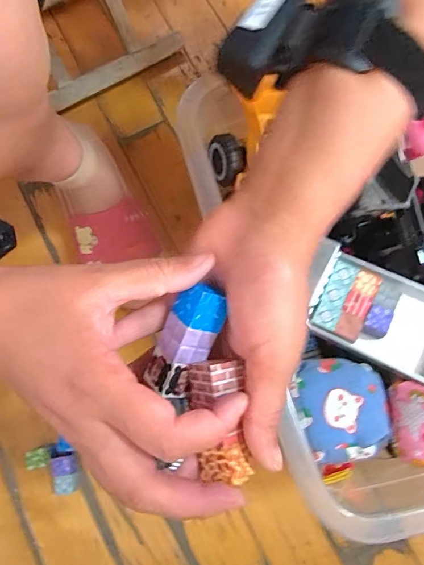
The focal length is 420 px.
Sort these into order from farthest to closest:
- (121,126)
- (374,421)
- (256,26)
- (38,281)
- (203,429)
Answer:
(121,126) > (374,421) > (256,26) > (38,281) > (203,429)

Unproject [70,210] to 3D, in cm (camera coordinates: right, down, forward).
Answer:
(-17.9, -9.1, 53.1)

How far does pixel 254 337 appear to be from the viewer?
198mm

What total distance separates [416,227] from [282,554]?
0.391 metres

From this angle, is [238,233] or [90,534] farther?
[90,534]

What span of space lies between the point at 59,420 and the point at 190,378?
0.214 ft

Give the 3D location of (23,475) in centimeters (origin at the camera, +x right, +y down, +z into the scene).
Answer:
(-22.3, 22.9, 49.8)

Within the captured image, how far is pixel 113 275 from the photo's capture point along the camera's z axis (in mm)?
205

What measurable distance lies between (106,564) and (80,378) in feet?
1.375

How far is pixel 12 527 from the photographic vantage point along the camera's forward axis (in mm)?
491

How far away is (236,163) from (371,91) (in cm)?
21.5

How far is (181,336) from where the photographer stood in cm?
21.5

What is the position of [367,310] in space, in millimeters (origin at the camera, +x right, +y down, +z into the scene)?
(134, 24, 362)

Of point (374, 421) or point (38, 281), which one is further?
point (374, 421)

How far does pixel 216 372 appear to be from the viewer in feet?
0.671

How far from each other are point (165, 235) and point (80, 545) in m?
0.387

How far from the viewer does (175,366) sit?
0.216 m

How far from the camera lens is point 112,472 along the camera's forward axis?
186 mm

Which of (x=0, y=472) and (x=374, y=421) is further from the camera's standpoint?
(x=0, y=472)

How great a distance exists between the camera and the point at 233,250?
207mm

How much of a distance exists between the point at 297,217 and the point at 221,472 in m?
0.129

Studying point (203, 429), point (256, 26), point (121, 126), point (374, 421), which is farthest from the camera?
point (121, 126)

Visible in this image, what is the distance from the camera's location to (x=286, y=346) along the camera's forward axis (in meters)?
0.192
